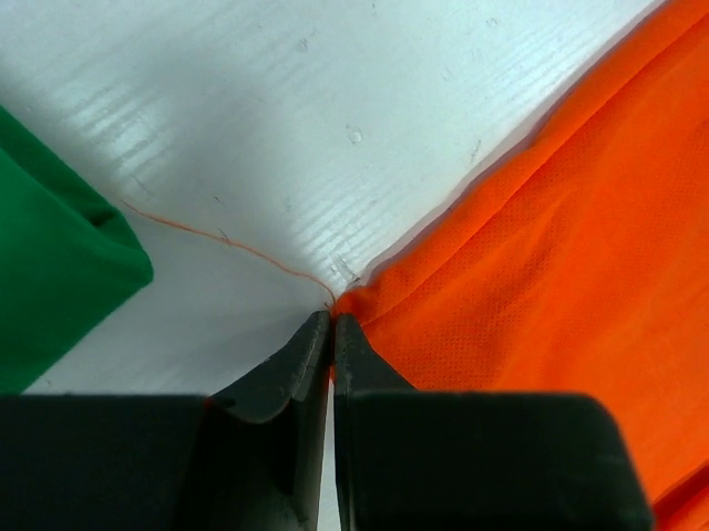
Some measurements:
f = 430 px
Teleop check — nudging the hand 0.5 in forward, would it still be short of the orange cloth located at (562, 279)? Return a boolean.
true
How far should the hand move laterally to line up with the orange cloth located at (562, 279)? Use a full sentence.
I need to move sideways to line up with the orange cloth located at (562, 279), and the move is 3.5 in right.
